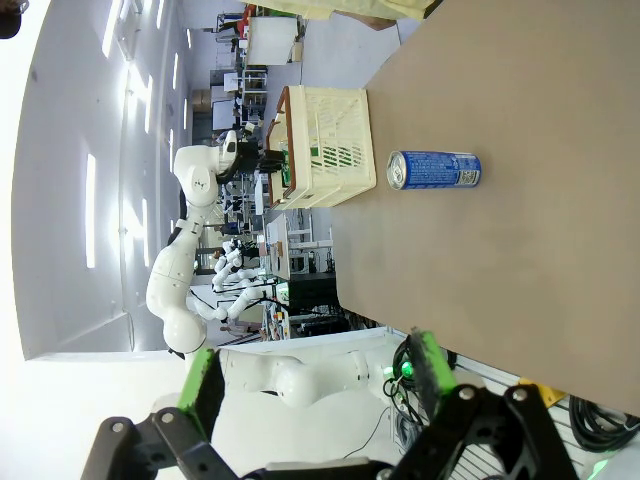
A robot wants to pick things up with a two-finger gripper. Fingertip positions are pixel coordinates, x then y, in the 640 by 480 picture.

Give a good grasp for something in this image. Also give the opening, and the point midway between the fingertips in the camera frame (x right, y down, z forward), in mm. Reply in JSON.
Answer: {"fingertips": [[416, 145], [416, 196]], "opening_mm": 71, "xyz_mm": [133, -104, 474]}

